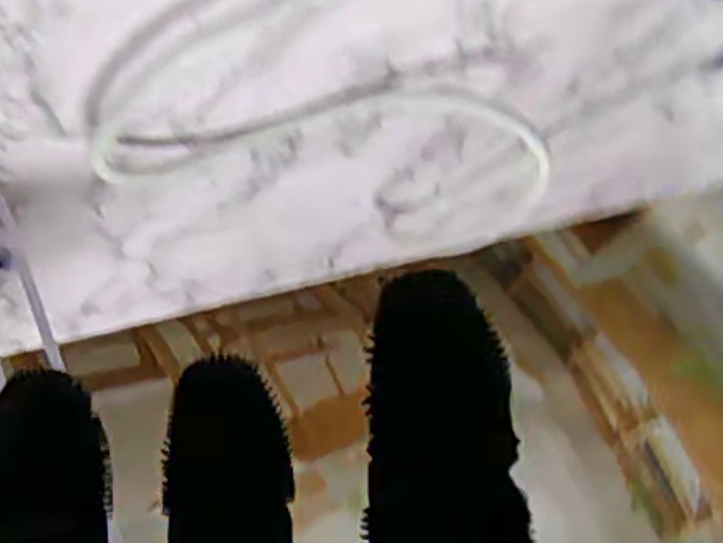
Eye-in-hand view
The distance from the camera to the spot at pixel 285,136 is 366 mm.
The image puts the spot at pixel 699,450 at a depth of 1088 mm.
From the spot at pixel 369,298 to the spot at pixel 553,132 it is 513 mm.
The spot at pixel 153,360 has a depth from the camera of 828 mm.
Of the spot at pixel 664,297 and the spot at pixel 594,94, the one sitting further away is the spot at pixel 664,297.
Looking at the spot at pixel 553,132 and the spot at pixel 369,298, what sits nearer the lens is the spot at pixel 553,132.
